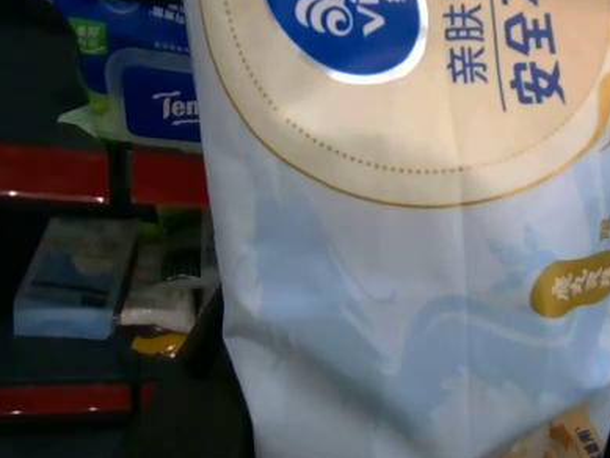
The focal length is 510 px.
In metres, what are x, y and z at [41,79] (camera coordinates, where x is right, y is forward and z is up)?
(-0.206, 0.436, 0.117)

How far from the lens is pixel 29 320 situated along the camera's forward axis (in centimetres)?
70.2

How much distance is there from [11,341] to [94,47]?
1.665 ft

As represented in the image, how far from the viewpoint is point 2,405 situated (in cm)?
68.1

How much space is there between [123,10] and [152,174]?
11.6cm

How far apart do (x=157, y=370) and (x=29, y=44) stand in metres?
0.43

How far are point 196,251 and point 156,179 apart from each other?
348 mm

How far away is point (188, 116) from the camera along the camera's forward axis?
37.2 cm

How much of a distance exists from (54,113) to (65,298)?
1.206ft

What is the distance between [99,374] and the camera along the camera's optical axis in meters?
0.70

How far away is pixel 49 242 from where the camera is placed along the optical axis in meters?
0.75

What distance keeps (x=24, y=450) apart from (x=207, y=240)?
1.869 feet

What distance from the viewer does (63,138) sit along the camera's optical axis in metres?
0.40

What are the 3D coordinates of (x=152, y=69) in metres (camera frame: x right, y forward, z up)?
(-0.097, 0.348, 0.101)

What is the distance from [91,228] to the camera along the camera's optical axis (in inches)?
30.27

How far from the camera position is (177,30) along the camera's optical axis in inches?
13.44

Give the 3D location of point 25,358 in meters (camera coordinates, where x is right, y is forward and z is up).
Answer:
(-0.353, 0.696, -0.165)

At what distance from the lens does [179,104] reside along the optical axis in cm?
36.5
